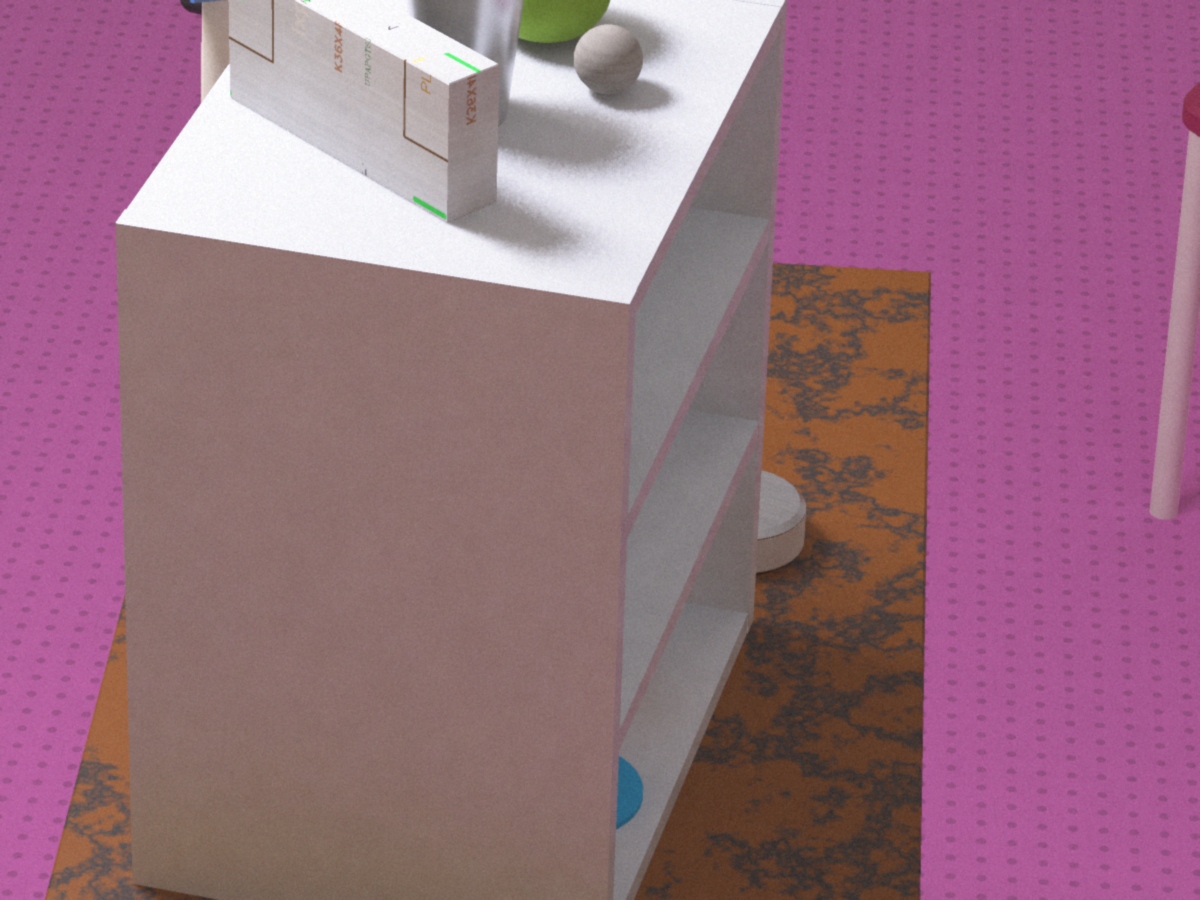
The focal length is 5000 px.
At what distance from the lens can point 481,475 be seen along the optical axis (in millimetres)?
2754

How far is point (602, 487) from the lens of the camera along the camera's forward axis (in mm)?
2737

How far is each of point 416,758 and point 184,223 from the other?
351 millimetres

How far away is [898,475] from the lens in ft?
11.08

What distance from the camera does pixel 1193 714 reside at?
4693 mm

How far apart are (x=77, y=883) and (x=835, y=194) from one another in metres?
2.67

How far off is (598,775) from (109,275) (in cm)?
256.6

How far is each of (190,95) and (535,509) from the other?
2.98 meters

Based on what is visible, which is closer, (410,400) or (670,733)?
(410,400)

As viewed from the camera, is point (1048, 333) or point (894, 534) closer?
point (894, 534)

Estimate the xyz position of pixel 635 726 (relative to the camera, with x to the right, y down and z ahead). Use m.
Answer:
(0.022, 0.171, 3.094)

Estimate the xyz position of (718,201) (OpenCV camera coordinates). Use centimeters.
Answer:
(7.2, -15.2, 305.3)

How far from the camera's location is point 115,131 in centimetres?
559.5

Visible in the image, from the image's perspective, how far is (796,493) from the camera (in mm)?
3290

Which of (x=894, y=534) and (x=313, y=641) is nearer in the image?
(x=313, y=641)

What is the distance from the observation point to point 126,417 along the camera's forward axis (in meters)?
2.79

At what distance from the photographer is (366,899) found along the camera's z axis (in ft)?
9.61
